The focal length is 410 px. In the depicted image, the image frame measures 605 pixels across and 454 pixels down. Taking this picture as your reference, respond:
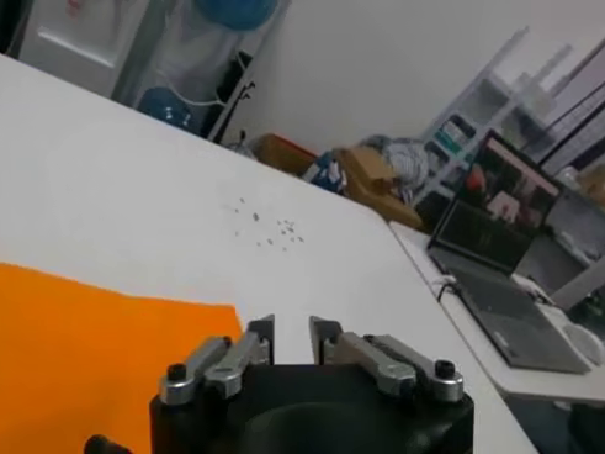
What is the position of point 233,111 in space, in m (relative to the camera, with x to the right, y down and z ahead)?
(-0.326, -0.540, 1.889)

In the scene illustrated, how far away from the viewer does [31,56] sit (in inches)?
49.87

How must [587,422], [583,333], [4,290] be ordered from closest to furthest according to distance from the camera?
[4,290]
[583,333]
[587,422]

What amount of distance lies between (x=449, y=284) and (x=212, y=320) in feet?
1.658

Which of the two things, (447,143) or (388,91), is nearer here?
(388,91)

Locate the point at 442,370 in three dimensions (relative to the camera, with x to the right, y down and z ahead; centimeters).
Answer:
(5.6, 5.7, 16.4)

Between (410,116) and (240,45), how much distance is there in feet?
3.721

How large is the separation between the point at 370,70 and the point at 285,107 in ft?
1.616

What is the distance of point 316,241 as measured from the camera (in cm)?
56.9

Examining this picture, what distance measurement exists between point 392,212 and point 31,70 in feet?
6.730

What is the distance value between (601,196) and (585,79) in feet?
2.352

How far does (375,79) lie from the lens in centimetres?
221.7

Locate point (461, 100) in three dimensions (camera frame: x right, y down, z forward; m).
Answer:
(0.949, -0.756, 2.483)

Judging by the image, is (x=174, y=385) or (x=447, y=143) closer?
(x=174, y=385)

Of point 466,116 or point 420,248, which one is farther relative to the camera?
point 466,116

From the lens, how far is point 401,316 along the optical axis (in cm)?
55.9

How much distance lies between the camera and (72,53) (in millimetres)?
1303

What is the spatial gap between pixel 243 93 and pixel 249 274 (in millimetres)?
1755

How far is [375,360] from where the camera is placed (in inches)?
6.87

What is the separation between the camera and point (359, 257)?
616 millimetres

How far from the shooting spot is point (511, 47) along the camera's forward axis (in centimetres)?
237.2

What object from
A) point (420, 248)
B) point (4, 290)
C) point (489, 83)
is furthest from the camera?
point (489, 83)

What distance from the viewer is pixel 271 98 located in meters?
2.084
